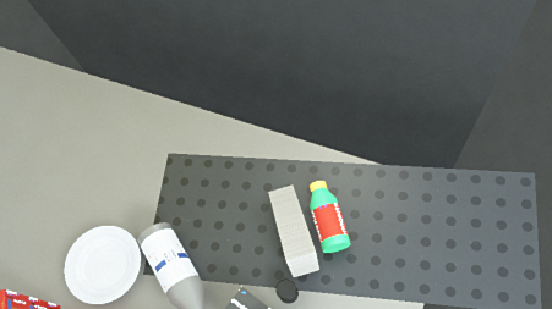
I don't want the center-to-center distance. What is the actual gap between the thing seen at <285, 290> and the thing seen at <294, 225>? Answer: 1.3 cm
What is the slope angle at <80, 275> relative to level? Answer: 22°
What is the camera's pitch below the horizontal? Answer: 63°
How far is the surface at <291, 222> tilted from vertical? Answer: 53°
